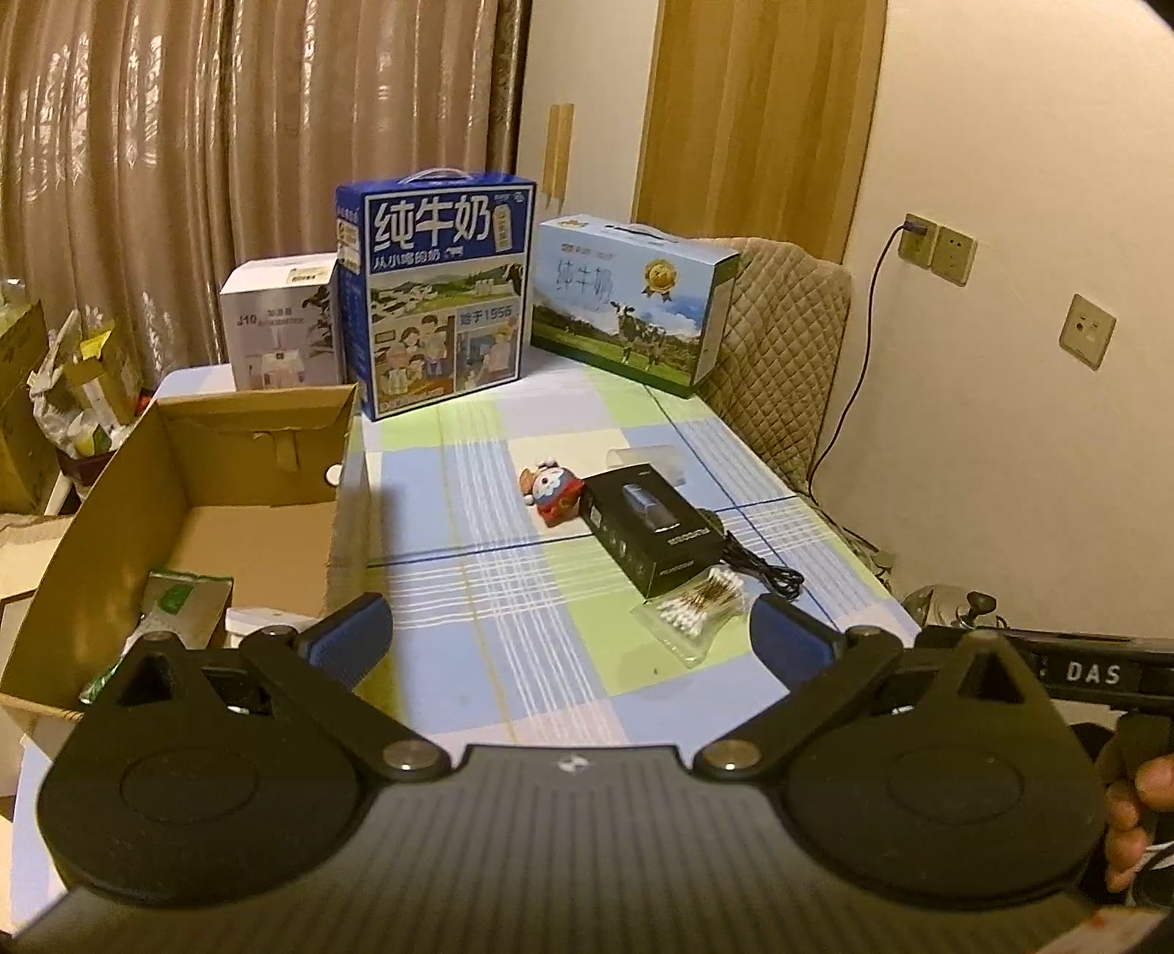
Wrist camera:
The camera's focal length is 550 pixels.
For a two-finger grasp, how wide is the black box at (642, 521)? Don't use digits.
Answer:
Nine centimetres.
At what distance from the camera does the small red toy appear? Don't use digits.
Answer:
Fifty-two centimetres.
